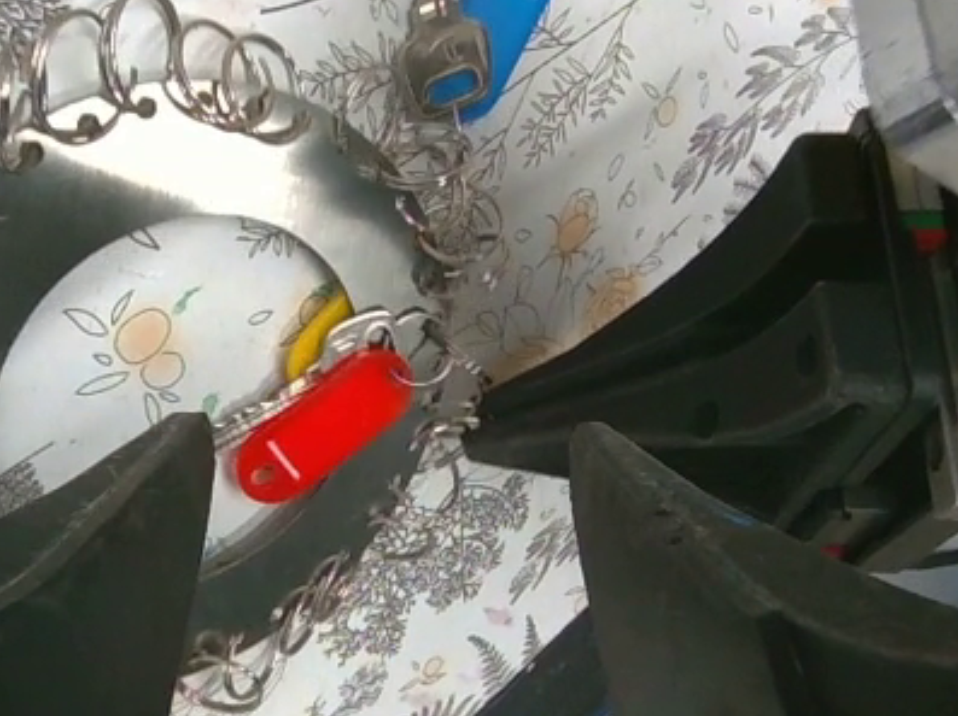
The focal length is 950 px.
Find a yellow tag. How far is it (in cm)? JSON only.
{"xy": [336, 309], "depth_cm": 22.7}
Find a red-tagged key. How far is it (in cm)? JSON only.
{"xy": [353, 406], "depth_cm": 22.7}
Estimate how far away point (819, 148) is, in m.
0.177
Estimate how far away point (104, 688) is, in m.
0.098
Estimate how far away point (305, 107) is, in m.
0.205
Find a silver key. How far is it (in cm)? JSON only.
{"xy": [445, 56], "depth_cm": 21.8}
